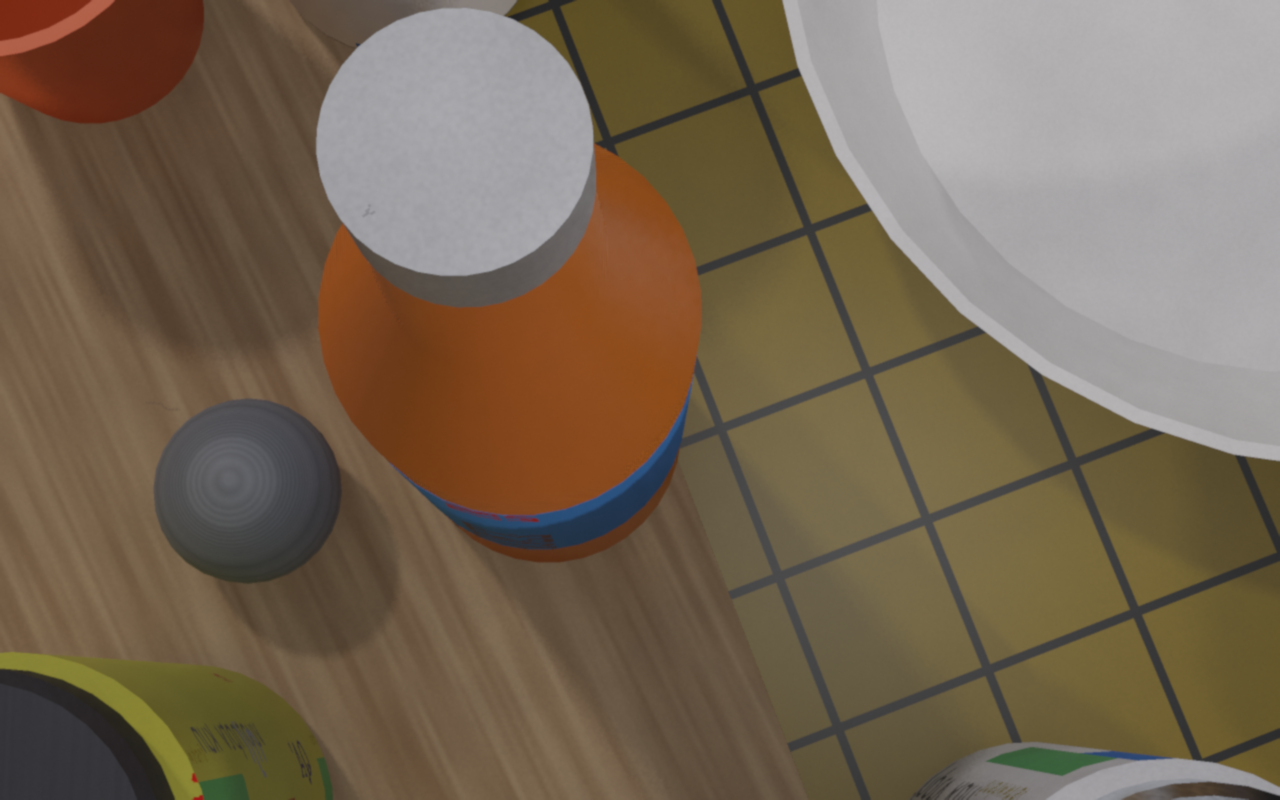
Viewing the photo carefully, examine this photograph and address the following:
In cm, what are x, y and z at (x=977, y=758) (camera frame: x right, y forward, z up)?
(7.1, 40.5, -7.6)

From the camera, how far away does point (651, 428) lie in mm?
295

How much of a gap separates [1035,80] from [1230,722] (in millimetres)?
152

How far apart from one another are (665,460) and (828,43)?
0.367 feet

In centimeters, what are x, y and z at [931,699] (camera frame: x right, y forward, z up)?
(6.5, 42.7, -6.7)

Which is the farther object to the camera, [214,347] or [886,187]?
[214,347]

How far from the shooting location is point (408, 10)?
41.6cm

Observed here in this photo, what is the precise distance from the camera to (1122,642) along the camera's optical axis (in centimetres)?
42.9

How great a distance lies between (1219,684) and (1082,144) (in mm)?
126

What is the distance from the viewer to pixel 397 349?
0.265 meters

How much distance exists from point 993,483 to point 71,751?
0.227 metres

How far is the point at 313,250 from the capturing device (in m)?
0.443

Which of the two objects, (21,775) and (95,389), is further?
(95,389)

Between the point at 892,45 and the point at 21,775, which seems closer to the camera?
the point at 21,775

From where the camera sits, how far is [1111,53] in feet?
1.463

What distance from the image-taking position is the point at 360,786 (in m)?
0.425

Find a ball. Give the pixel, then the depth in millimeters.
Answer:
[247, 491], 395 millimeters

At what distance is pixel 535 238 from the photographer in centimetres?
20.6
